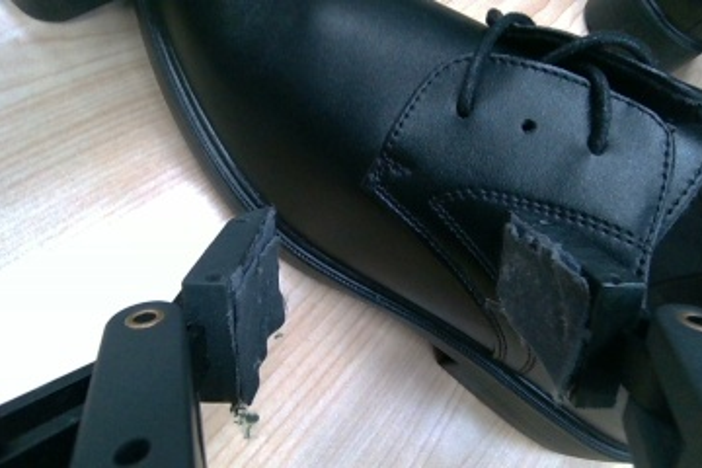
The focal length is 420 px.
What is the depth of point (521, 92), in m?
0.110
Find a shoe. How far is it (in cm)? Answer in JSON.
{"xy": [480, 160], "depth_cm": 11.2}
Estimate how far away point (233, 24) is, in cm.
13.7
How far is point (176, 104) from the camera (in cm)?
15.6
